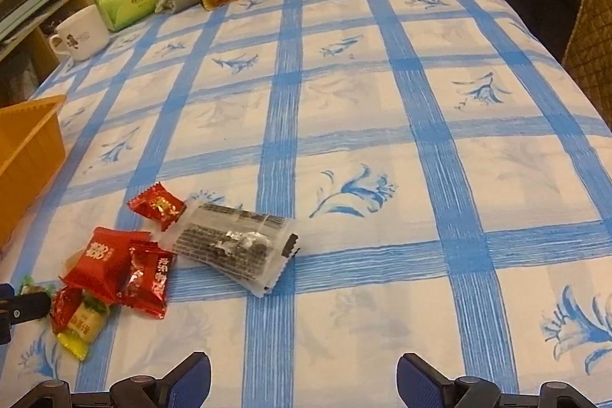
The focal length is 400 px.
**Wiping the photo from its left edge toward its right edge, which gets reached sooner, the white packet @ (246, 245) or the mug @ (80, 36)?**
the mug

**Asked which side of the mug @ (80, 36) the white packet @ (246, 245) is on, which answer would be a lie, left or right?**
left

**Using a camera frame where z increases straight out from the lens, is the z value of the red packet @ (155, 204) larger than that of the mug @ (80, 36)?**
no

**If air were blown at the orange tray @ (9, 182) from the photo's middle outward, which way would the orange tray @ (9, 182) be pushed, right or left?**
left

